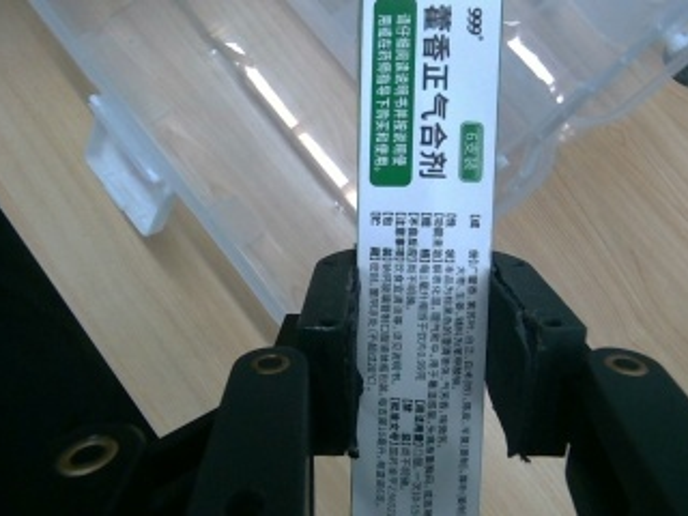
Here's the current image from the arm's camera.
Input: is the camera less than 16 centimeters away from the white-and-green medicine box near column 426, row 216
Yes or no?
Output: yes
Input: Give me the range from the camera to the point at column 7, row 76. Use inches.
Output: About 14.5 inches from the camera.
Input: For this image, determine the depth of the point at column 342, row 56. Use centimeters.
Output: It's 37.5 centimeters away.
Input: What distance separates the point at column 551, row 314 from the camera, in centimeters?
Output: Around 7.6 centimeters.
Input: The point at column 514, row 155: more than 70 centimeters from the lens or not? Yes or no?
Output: no
